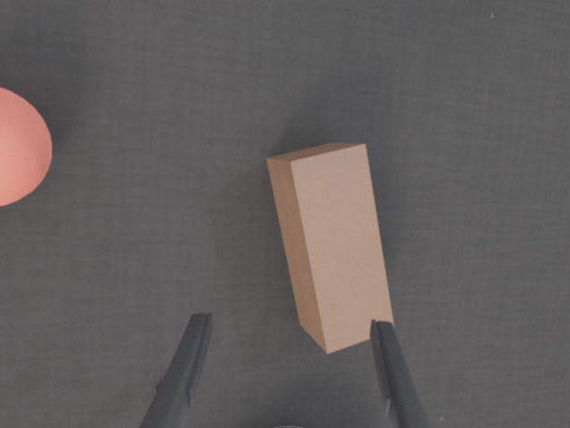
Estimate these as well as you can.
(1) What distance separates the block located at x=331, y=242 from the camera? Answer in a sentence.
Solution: It's 21.8 cm away.
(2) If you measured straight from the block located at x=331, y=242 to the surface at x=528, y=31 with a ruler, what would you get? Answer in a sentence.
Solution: The distance is about 18.0 cm.
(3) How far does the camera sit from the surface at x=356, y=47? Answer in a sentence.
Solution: Its depth is about 24.8 cm.
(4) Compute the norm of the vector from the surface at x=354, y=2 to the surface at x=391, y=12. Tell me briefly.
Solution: ~2.2 cm
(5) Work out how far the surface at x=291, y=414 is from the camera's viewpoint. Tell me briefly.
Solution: Approximately 26.9 cm.
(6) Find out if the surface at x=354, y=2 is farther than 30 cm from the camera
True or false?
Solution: False.
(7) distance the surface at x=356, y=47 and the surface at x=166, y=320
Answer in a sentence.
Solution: It comes to 17.0 cm.
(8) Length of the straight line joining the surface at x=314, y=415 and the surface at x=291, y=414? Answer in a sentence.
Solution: I'd say 1.5 cm.
